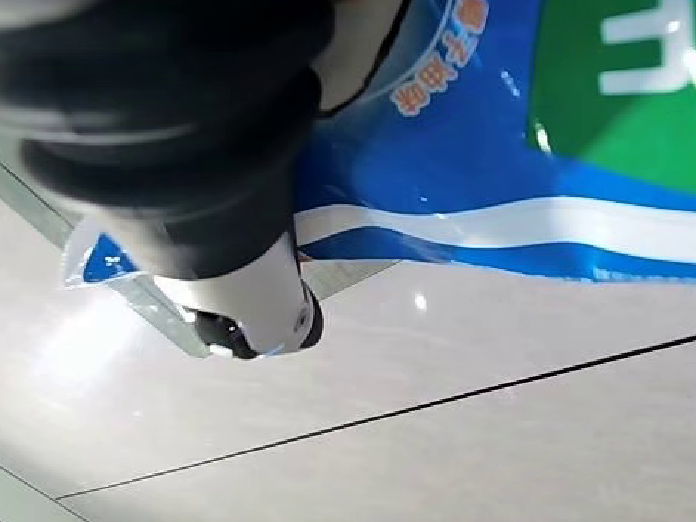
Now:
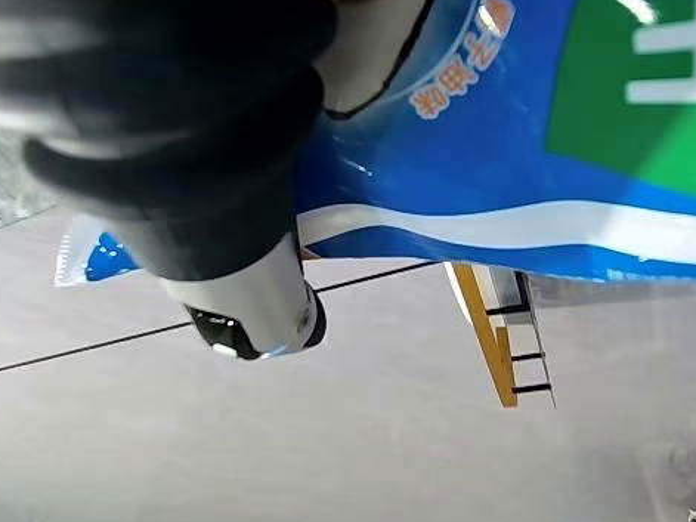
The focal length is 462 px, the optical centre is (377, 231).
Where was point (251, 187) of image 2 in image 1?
on the gripper
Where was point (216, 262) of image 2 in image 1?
on the gripper
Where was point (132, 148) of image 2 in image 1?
on the gripper
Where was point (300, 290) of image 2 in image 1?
on the gripper
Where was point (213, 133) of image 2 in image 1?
on the gripper
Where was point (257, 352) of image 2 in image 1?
on the gripper
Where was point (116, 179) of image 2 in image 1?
on the gripper
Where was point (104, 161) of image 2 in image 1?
on the gripper
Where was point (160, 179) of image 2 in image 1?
on the gripper
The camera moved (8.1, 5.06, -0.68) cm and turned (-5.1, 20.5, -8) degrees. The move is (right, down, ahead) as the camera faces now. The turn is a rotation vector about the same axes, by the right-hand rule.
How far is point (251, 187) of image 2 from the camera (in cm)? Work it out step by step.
In image 1: it moves with the camera, so can't triangulate
Depth by eye ~ 7.3 cm
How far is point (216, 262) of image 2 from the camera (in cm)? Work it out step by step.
In image 1: it moves with the camera, so can't triangulate
Depth by eye ~ 7.8 cm
